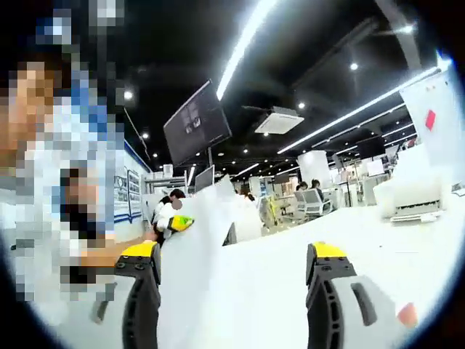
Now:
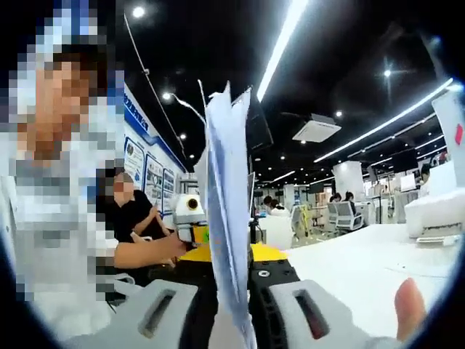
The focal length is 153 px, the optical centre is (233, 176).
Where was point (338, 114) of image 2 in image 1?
[301, 106]
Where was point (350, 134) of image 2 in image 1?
[314, 125]
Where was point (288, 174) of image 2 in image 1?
[252, 166]
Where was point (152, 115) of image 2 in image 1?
[114, 116]
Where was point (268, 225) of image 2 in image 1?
[237, 217]
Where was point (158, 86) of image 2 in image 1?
[121, 85]
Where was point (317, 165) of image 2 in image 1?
[281, 156]
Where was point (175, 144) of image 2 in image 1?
[138, 144]
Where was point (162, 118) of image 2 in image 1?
[124, 119]
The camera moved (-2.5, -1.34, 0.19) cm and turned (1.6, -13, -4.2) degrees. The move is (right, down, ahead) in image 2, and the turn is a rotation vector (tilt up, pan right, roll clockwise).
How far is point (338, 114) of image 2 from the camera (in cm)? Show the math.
Same point in image 1: (301, 106)
Lens distortion: too large to triangulate
Estimated depth ≈ 260.7 cm
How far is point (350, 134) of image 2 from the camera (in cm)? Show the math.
Same point in image 1: (314, 125)
Lens distortion: too large to triangulate
Estimated depth ≈ 330.9 cm
